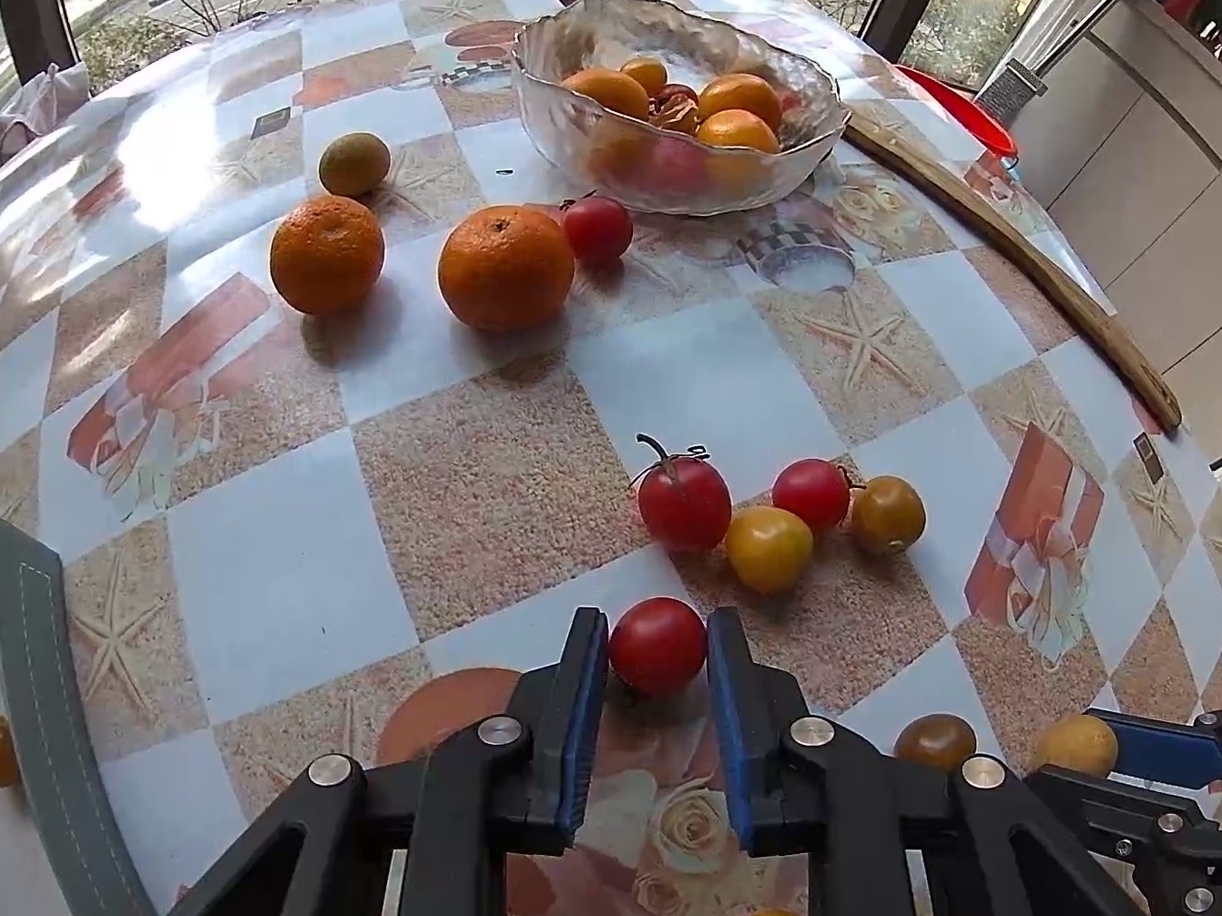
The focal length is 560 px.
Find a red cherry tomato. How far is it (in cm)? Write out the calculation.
Pixel: (656, 646)
Opposite edges: (623, 684), (693, 609)
Apparent span = √((693 − 623)² + (684 − 609)²) = 103 px
Physical span ≈ 2.3 cm
Distance = focal length × physical span ÷ apparent span = 560 × 2.3 ÷ 103 = 12.5 cm
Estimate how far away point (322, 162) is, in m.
0.153
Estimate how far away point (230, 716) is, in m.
0.102
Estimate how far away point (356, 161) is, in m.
0.157
